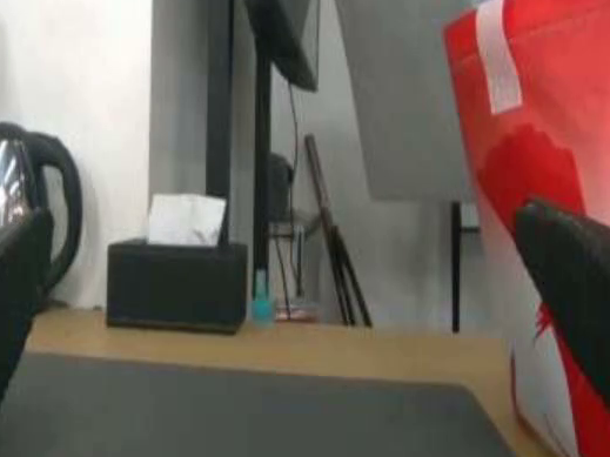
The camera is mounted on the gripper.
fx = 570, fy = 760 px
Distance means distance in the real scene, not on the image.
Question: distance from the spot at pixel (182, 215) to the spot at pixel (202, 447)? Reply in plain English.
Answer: The spot at pixel (182, 215) and the spot at pixel (202, 447) are 46.7 centimetres apart.

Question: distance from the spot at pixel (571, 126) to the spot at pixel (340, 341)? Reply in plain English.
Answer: The spot at pixel (571, 126) and the spot at pixel (340, 341) are 53.0 centimetres apart.

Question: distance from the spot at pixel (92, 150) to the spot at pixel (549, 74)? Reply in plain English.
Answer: The spot at pixel (92, 150) and the spot at pixel (549, 74) are 78.1 centimetres apart.

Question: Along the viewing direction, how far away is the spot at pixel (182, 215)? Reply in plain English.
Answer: From the lens, the spot at pixel (182, 215) is about 90.9 centimetres away.

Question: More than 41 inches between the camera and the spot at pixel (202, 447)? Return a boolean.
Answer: False

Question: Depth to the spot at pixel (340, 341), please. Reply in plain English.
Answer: Seen from the camera, the spot at pixel (340, 341) lies at a depth of 87.0 centimetres.

